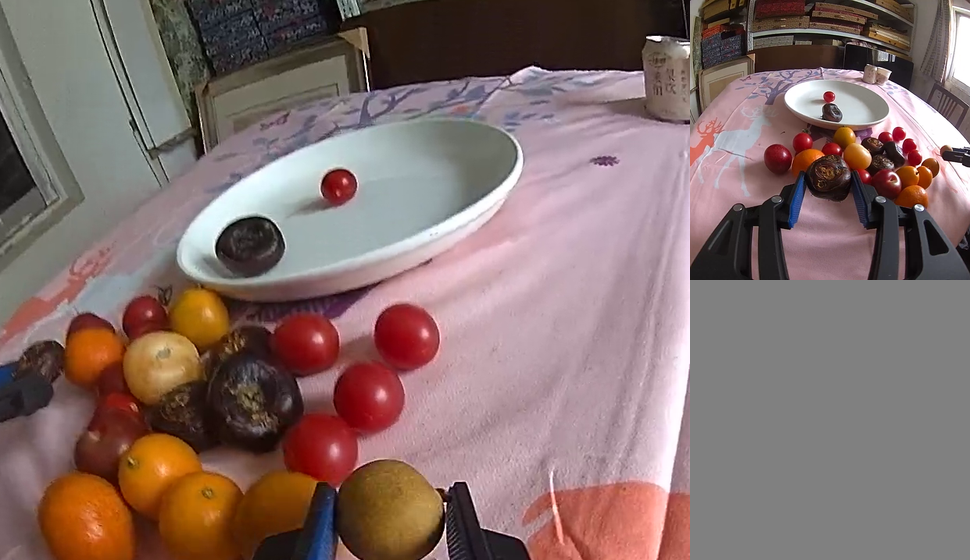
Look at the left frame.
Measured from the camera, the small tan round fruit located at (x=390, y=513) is 9.9 cm away.
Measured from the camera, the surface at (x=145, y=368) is 23.5 cm away.
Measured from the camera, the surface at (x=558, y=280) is 23.8 cm away.
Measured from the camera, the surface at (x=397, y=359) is 20.9 cm away.
